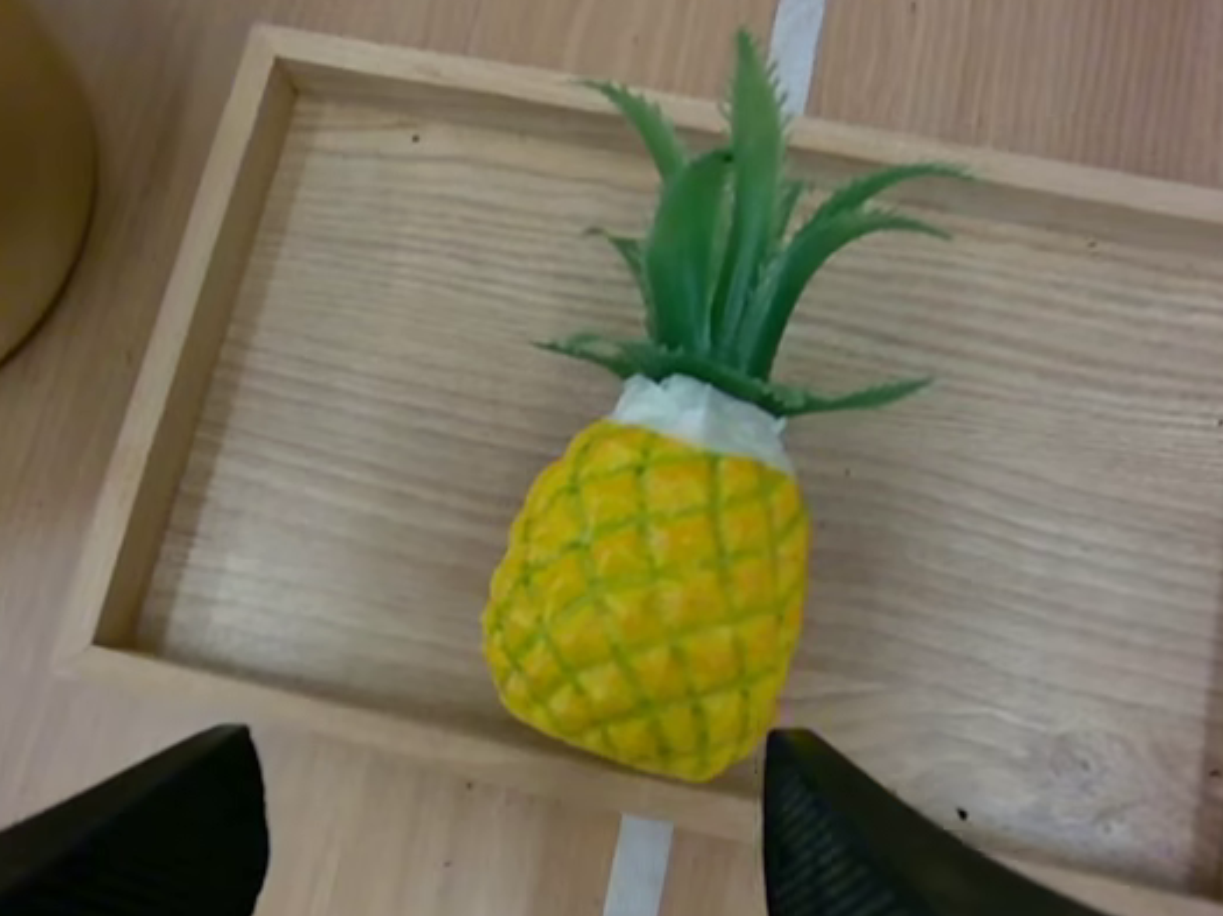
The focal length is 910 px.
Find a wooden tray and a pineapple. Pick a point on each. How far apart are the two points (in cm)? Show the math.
Wooden tray: at (1070, 611), depth ≈ 20.0 cm
Pineapple: at (646, 593), depth ≈ 14.9 cm
Difference in the image plane ≈ 9.7 cm
Depth difference = 20.0 - 14.9 = 5.1 cm
Total distance = sqrt(difference in the image plane^2 + depth difference^2) = sqrt(9.7^2 + 5.1^2) = 11.0 cm
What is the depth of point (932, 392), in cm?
21.0
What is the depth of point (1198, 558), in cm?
20.1
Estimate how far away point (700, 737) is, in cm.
15.2
